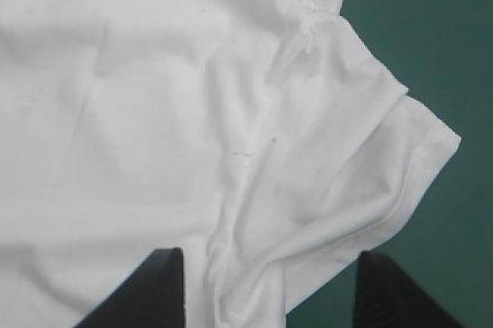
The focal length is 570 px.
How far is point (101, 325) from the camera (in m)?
0.087
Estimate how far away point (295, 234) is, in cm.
35.4
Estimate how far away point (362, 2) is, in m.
0.386
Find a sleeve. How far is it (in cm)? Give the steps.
Position in the image: (353, 151)
Edge pixels: (253, 166), (394, 234)
Span in the image = √((394 − 253)² + (234 − 166)²) = 157 px
Actual span ≈ 9.8 cm
Depth = focal length × actual span / span in the image = 570 × 9.8 / 157 = 35.6 cm
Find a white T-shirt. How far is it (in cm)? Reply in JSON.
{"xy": [135, 75], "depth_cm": 37.6}
